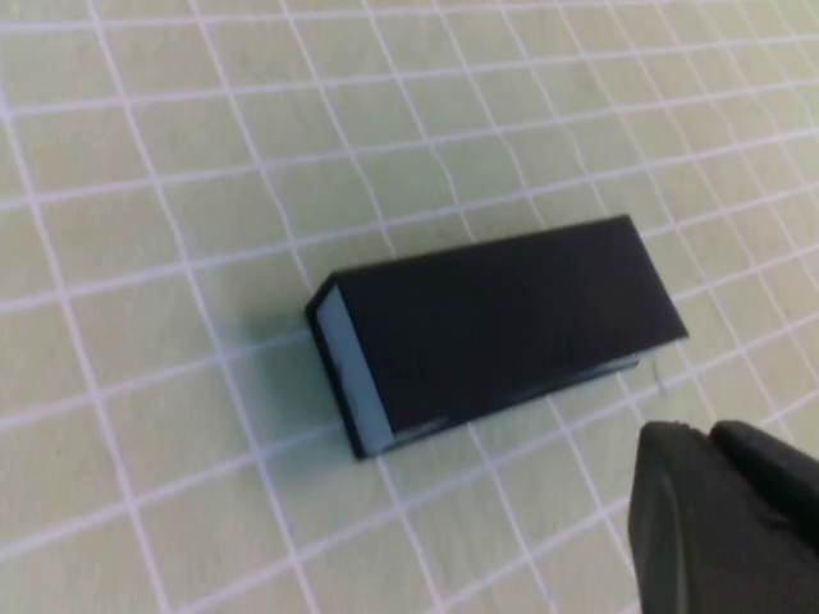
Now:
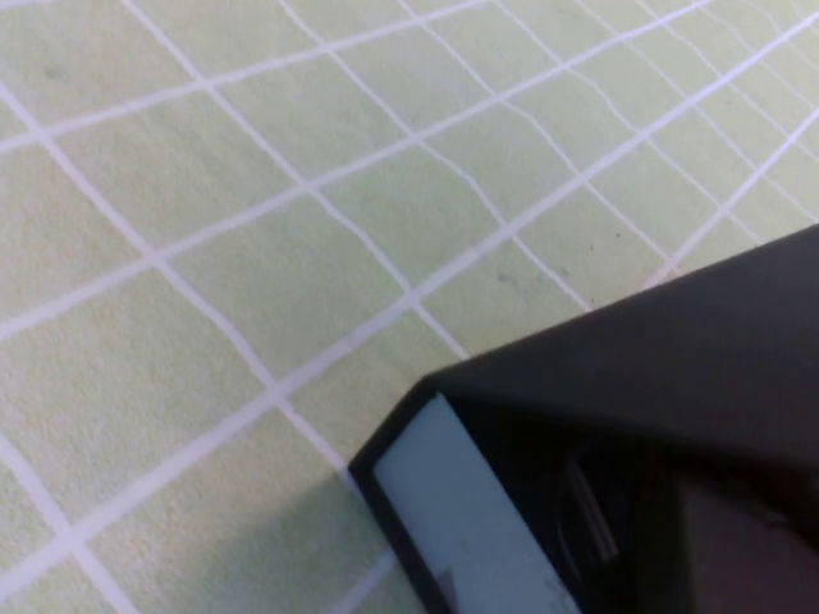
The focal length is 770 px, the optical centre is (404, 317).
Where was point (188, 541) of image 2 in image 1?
[231, 291]
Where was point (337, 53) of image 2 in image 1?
[401, 85]
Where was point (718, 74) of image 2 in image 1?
[687, 156]
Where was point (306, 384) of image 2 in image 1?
[307, 249]
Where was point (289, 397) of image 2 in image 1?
[297, 252]
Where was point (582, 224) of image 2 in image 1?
[510, 222]
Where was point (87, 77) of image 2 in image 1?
[257, 72]
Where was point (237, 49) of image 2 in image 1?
[342, 72]
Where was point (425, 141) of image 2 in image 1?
[431, 149]
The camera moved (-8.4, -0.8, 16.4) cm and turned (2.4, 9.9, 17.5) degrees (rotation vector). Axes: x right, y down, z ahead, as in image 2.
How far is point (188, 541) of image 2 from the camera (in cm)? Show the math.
Same point in image 1: (231, 291)
Lens distortion: small
With the camera's turn undone = (231, 291) rotated by (-2.4, -9.9, -17.5) degrees = (91, 400)
Parallax in y = 400 - 541 = -141 px
Pixels from centre = 400 - 317 = 83 px
Depth = (focal length * move down - pixels from centre * move ahead) / parallax = (770 * (-0.8) - 83 * 16.4) / (-141) = (-616 - 1361.2) / (-141) = -1977.2 / (-141) = 14.0 cm
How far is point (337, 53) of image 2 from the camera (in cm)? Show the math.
Same point in image 1: (401, 85)
Lens distortion: small
With the camera's turn undone = (401, 85) rotated by (-2.4, -9.9, -17.5) degrees = (203, 146)
Parallax in x = 203 - 337 = -134 px
Pixels from centre = 203 - 404 = -201 px
Depth = (focal length * move right - pixels from centre * move ahead) / parallax = (770 * (-8.4) - (-201) * 16.4) / (-134) = (-6468 - (-3296.4)) / (-134) = -3171.6 / (-134) = 23.7 cm
